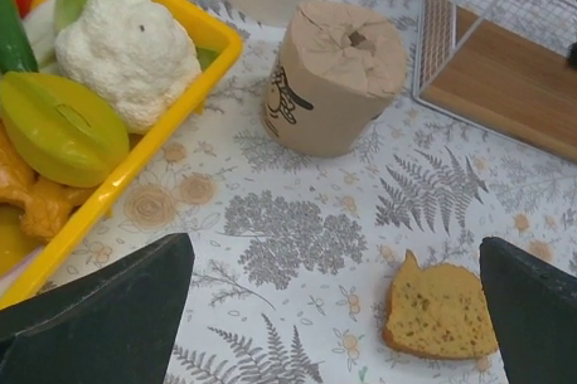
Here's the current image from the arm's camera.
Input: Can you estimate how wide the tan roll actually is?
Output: 4.0 inches
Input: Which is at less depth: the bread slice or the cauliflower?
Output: The cauliflower
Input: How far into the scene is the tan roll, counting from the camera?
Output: 15.4 inches
